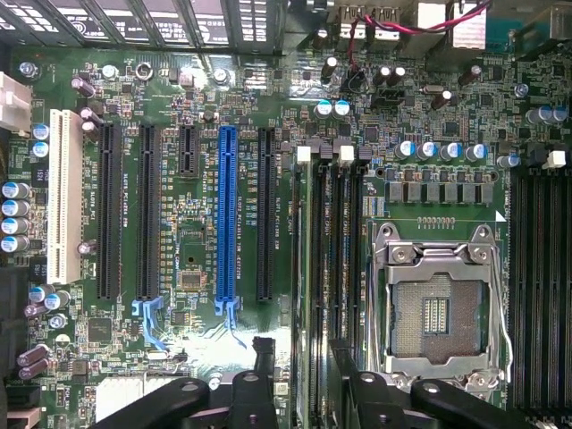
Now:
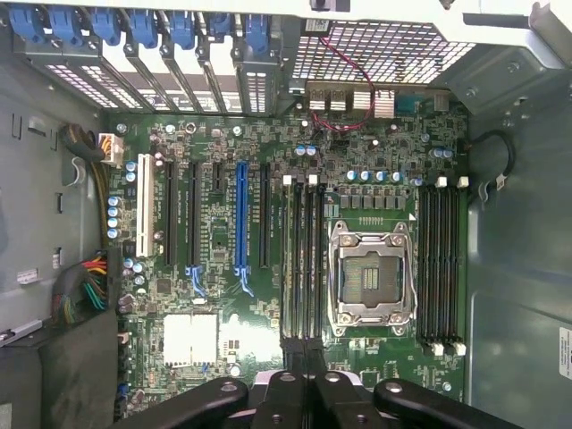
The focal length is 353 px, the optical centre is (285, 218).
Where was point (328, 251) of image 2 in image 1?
[369, 272]
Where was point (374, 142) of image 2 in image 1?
[445, 95]
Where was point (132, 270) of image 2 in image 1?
[43, 305]
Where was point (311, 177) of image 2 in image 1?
[344, 150]
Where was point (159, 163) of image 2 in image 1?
[88, 126]
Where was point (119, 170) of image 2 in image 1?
[25, 139]
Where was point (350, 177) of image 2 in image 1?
[406, 151]
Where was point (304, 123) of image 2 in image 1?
[331, 62]
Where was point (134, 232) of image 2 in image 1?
[46, 243]
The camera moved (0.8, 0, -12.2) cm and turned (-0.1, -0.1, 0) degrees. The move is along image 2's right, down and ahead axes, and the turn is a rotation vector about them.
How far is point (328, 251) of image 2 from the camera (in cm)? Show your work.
Match in image 1: (369, 272)
Lens distortion: small
With the camera's turn undone = (369, 272) rotated by (0.1, 0.1, 0) degrees = (370, 271)
Shift in x = 370 − 328 = 42 px
Pixels from centre = 370 − 285 = 85 px
Depth = (focal length × move right − pixels from centre × move ahead) ÷ shift = (353 × 0.8 − 85 × (-12.2)) ÷ 42 = (282.4 − (-1037)) ÷ 42 = 1319.4 ÷ 42 = 31.4 cm
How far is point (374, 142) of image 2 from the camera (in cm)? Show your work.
Match in image 1: (445, 95)
Lens distortion: small
With the camera's turn undone = (445, 95) rotated by (0.1, 0.1, 0) degrees = (446, 94)
Shift in x = 446 − 374 = 72 px
Pixels from centre = 446 − 285 = 161 px
Depth = (focal length × move right − pixels from centre × move ahead) ÷ shift = (353 × 0.8 − 161 × (-12.2)) ÷ 72 = (282.4 − (-1964.2)) ÷ 72 = 2246.6 ÷ 72 = 31.2 cm
